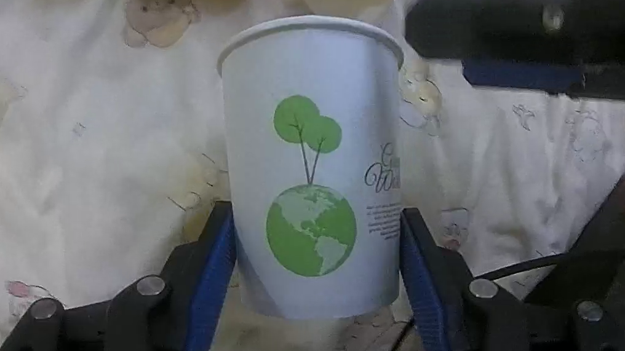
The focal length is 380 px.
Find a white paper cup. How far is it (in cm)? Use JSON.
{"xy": [314, 155], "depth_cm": 9.8}
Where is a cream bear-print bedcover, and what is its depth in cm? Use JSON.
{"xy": [37, 94], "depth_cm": 18.5}
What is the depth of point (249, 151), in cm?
10.4
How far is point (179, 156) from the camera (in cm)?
18.4
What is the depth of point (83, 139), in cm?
17.8
